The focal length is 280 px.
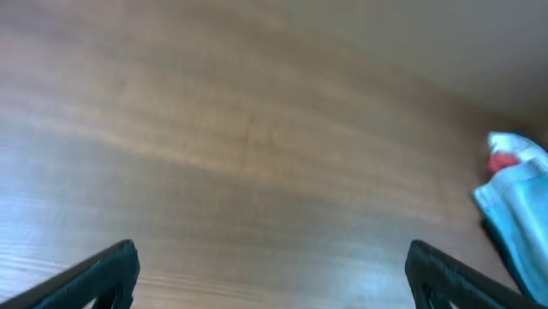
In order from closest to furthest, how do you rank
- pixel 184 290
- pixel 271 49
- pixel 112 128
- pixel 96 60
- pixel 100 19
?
pixel 184 290, pixel 112 128, pixel 96 60, pixel 100 19, pixel 271 49

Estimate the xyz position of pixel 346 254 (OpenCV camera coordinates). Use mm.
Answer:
(91, 125, 350)

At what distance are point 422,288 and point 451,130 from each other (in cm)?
65.3

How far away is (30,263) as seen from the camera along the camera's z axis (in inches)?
8.76

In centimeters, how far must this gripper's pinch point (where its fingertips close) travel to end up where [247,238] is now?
22.2

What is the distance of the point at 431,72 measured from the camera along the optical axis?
0.666 meters

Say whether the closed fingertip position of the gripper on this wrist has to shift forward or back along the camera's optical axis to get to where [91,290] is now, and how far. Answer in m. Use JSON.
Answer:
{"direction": "back", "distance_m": 0.024}

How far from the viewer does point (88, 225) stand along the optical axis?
251 mm

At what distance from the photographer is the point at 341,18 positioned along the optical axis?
55.6cm

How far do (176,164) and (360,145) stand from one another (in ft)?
0.976

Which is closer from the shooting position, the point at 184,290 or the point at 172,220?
the point at 184,290

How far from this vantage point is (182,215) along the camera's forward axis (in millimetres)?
291

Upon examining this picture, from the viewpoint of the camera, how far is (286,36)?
531mm

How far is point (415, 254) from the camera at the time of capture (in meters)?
0.089

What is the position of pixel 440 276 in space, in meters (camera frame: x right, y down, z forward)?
(0.046, 0.034, 0.076)

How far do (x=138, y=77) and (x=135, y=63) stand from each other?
23 millimetres

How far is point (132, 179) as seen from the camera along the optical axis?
287mm

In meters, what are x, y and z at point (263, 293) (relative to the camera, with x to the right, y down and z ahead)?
(-0.012, 0.143, 0.286)

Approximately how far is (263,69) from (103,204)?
12.09 inches

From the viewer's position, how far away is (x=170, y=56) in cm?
39.0

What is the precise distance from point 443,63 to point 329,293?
0.593 metres

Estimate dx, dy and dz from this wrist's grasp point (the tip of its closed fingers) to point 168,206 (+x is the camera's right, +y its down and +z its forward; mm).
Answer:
(-110, 19, 194)

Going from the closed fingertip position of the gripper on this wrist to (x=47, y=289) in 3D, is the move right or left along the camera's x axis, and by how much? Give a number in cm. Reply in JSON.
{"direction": "left", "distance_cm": 5.0}

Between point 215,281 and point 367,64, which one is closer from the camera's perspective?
point 215,281

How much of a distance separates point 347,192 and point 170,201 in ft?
0.789

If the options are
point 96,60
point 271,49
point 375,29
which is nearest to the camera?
point 96,60

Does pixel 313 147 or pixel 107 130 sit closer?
pixel 107 130
